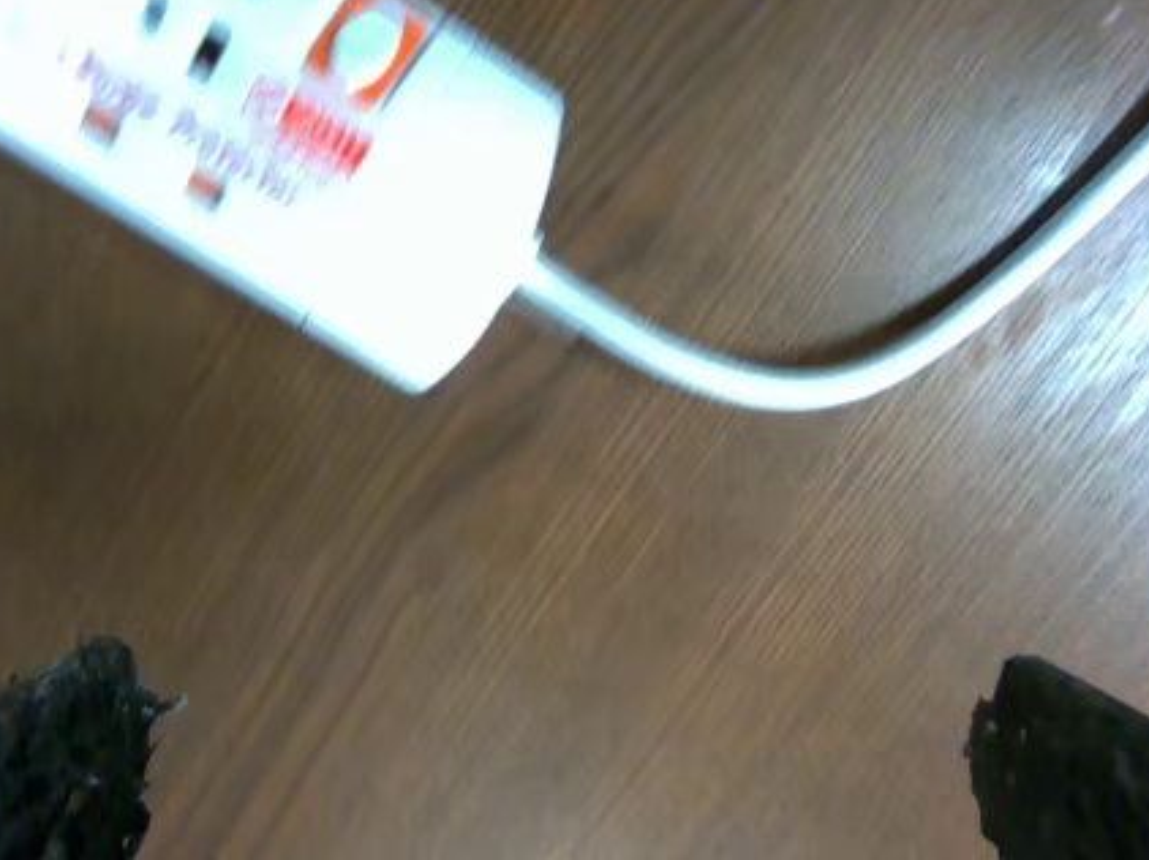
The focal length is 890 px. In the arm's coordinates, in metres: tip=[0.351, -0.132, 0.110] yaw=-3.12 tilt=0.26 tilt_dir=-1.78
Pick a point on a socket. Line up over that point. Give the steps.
Socket: at (227, 80)
Where the gripper would land: (542, 426)
Error right in the picture: about -0.062 m
Error up in the picture: about 0.076 m
Picture right, in the arm's axes = (cos(yaw), sin(yaw)) = (cos(-3.12), sin(-3.12)) = (-1.000, -0.022)
Picture up, in the arm's axes = (-sin(yaw), cos(yaw)) = (0.022, -1.000)
Move = error right * picture right + error up * picture up = -0.062 * (-1.000, -0.022) + 0.076 * (0.022, -1.000) = (0.064, -0.075) m
Target = tip + move = (0.351, -0.132) + (0.064, -0.075) = (0.415, -0.207) m
Length of the move = sqrt(0.064^2 + (-0.075)^2) = 0.099 m
Lined up already (within 0.02 m)? 0.099 >= 0.02, so no
